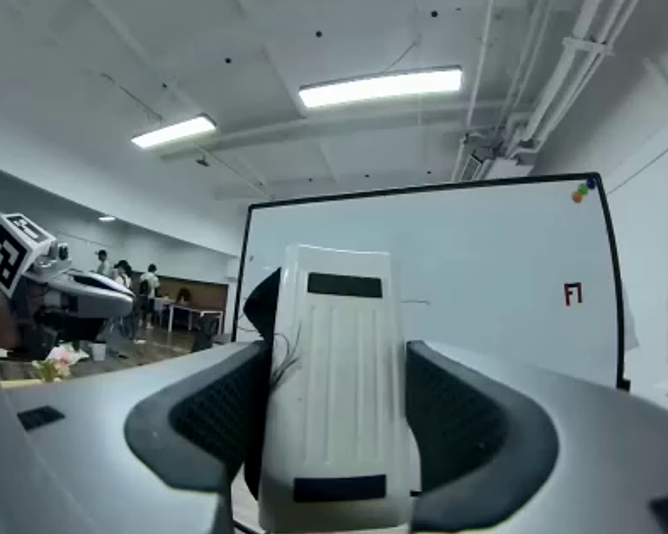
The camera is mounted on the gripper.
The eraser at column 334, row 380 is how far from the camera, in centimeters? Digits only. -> 9.7
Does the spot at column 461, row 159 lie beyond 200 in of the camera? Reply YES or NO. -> NO
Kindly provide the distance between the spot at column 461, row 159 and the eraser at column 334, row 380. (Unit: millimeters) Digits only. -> 3664
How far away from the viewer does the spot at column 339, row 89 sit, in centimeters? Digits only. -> 166.5
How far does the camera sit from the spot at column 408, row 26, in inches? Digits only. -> 68.6
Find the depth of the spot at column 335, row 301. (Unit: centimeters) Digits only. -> 10.0
